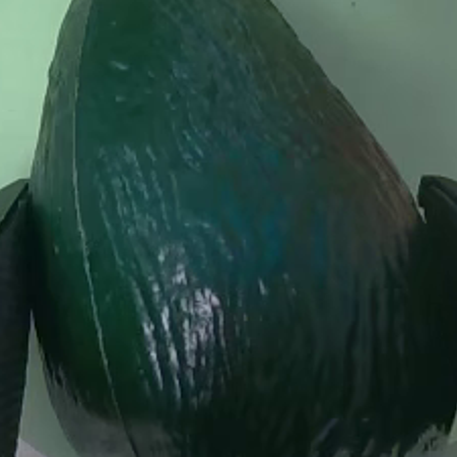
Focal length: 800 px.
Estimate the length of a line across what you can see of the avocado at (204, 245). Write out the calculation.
Actual size ≈ 5.4 cm
Edge pixels: (36, 275), (416, 208)
Size in pixels = √((416 - 36)² + (275 - 208)²) = 386 px
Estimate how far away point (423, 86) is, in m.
0.15
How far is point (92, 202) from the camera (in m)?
0.10
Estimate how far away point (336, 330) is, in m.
0.10
